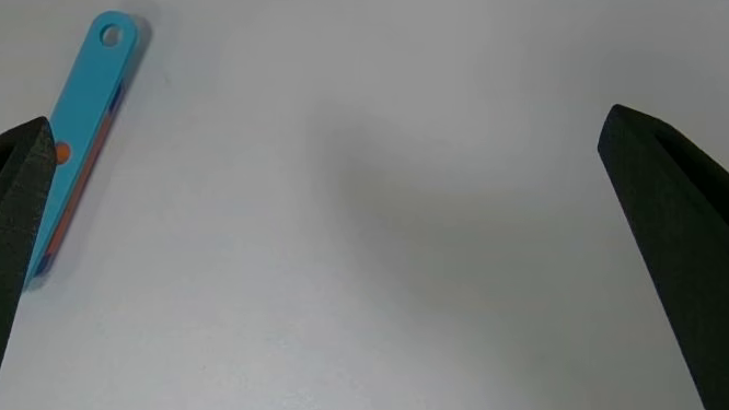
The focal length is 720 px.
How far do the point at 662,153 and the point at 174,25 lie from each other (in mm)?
214

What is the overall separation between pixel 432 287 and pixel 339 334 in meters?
0.04

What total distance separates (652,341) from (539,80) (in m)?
0.10

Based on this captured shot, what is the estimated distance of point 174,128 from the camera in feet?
0.89

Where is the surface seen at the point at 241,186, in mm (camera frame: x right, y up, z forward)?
(-47, 7, 266)

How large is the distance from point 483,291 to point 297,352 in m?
0.07

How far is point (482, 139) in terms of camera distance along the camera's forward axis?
0.857 feet

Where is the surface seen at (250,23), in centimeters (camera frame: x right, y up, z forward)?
(-4.5, 7.1, 27.4)

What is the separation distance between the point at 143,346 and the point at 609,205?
173mm

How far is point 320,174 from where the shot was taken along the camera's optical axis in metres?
0.26

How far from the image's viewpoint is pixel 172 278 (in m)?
0.26

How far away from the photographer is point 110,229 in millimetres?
268

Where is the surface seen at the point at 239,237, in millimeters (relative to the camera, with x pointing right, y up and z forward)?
(-47, -12, 264)

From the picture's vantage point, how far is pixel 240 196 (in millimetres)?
266

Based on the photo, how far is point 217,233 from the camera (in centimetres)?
26.5

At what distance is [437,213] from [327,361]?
6.5 centimetres

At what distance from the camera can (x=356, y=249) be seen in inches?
10.23

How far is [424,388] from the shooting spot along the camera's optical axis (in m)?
0.25
